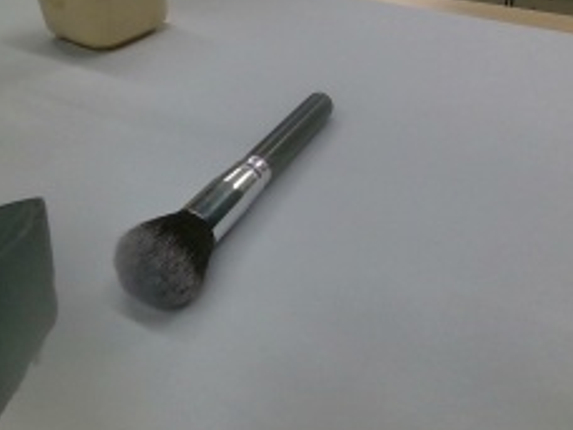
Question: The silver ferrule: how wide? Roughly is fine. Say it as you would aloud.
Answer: Two centimetres.

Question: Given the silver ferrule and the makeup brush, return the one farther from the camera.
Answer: The silver ferrule.

